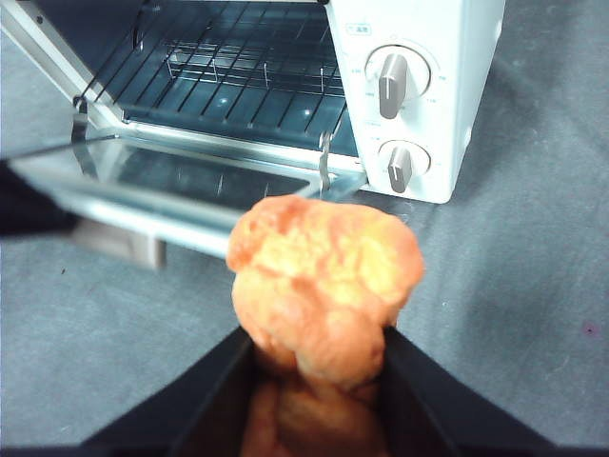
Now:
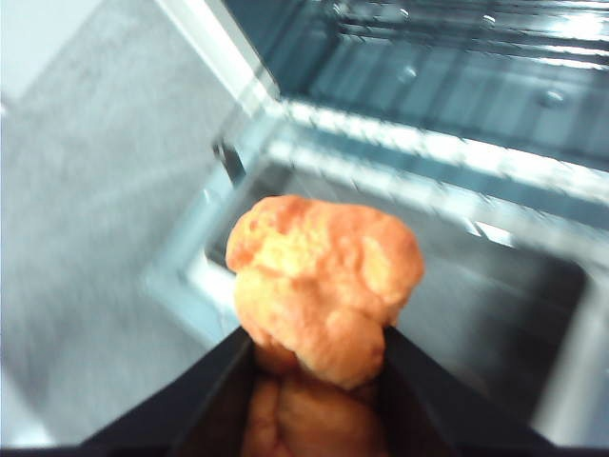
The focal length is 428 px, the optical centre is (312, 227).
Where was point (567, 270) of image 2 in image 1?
hidden
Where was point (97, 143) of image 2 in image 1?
out of view
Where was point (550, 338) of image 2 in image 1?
hidden
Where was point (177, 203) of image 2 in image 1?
hidden
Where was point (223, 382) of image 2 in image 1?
on the gripper
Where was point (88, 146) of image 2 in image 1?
out of view
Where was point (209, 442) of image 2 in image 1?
on the gripper
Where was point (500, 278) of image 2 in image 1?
hidden
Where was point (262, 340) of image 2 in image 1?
moved
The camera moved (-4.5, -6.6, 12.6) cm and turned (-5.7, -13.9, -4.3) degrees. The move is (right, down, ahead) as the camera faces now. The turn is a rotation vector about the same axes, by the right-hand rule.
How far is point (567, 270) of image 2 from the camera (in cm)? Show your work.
Same point in image 1: hidden, so can't triangulate
Depth by eye ≈ 24.9 cm
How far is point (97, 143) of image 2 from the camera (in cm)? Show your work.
Same point in image 1: out of view, so can't triangulate
Depth by eye ≈ 51.9 cm
